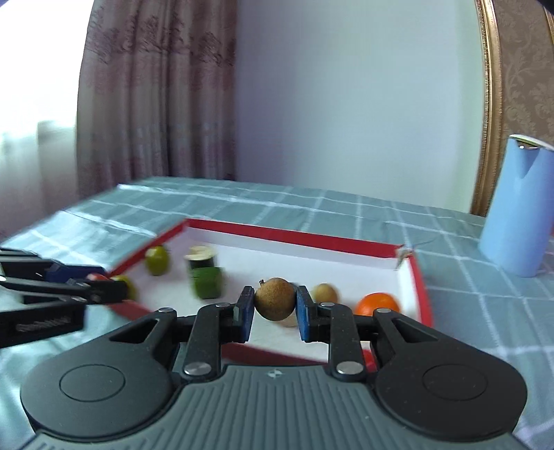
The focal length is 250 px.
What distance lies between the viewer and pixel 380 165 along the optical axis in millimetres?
1032

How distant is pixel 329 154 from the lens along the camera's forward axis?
114.4cm

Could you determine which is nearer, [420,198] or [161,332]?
[161,332]

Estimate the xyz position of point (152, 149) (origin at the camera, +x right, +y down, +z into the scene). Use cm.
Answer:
(-50.7, -34.0, 96.0)

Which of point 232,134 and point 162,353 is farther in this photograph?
point 232,134

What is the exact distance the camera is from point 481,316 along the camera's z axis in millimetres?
223

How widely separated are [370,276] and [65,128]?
107.9 cm

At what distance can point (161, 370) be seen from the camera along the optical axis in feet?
0.17

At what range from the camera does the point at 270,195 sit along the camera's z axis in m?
0.62

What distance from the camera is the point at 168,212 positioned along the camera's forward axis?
1.637 feet

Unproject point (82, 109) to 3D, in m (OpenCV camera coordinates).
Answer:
(-0.699, -0.444, 0.678)

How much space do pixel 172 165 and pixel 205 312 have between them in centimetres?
116.6

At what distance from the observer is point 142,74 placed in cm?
79.3

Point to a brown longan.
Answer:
[275,303]

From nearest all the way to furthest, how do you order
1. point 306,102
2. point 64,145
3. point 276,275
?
point 276,275
point 64,145
point 306,102

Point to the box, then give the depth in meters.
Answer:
[291, 236], 0.347 meters

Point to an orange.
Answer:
[377, 303]

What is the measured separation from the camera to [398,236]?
422 millimetres

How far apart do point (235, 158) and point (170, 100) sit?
53.4 centimetres

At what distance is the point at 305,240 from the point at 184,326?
26.9 cm
